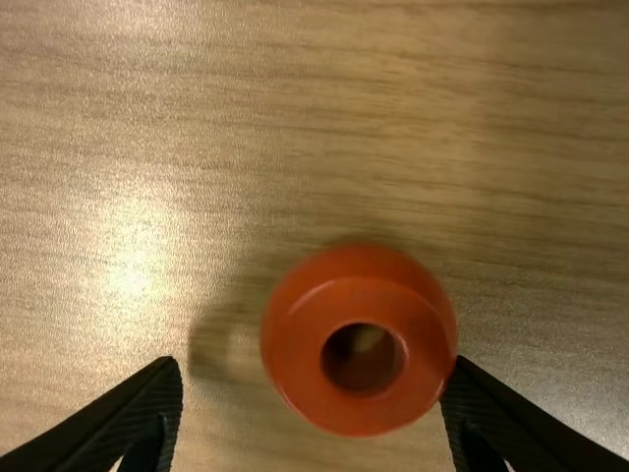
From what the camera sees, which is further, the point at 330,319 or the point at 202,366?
the point at 202,366

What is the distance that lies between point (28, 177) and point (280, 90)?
0.064 metres

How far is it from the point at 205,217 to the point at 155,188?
0.014 metres

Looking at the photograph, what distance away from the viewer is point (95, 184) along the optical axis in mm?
91

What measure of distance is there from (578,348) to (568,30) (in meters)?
0.075

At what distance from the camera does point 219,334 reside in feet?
0.322

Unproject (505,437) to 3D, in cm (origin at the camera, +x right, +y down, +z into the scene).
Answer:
(3.3, 3.3, 6.3)

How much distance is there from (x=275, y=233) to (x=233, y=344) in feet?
0.104

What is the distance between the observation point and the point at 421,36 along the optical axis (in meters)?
0.081

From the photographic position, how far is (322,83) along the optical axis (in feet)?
0.274

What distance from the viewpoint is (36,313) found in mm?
99

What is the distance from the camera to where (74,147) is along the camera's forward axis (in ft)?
0.291

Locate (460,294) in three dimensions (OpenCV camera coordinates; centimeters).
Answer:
(3.7, 1.4, 9.3)

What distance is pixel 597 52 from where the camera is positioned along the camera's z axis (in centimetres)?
8.0

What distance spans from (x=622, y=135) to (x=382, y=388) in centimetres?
7.7

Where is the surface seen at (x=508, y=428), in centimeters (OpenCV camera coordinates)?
(3.3, 3.2, 6.2)

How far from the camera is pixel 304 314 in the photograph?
7.8 cm

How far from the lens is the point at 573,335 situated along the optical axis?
95 mm

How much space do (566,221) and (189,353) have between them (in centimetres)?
9.9

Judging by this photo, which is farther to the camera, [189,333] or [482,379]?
[189,333]
